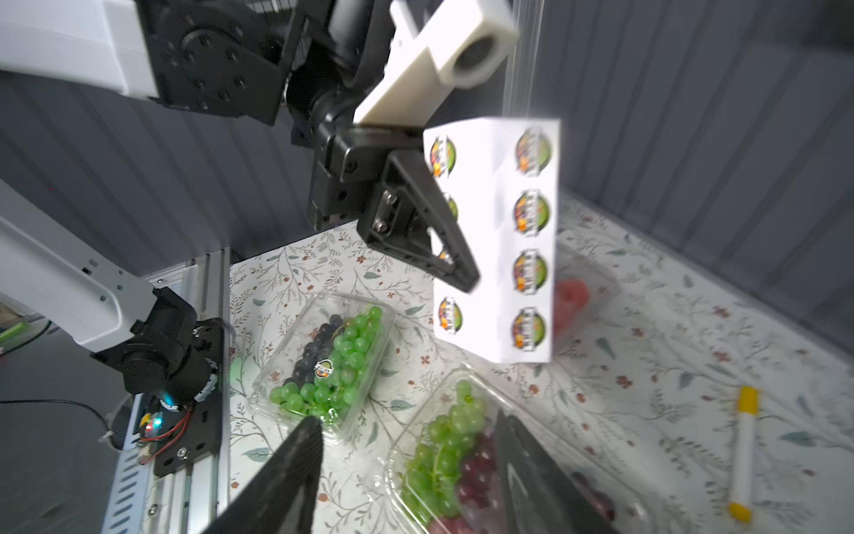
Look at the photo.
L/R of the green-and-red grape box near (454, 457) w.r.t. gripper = right
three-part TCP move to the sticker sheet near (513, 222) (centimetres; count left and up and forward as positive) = (-5, +4, +8)
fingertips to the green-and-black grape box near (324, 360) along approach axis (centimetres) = 22
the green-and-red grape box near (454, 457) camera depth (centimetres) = 29
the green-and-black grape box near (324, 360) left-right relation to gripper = left
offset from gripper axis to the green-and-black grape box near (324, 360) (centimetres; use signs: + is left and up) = (+12, -18)
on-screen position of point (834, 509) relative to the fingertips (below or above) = below
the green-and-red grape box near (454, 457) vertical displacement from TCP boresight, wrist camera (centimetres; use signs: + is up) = -20
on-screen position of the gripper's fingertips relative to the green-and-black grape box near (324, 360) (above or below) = below
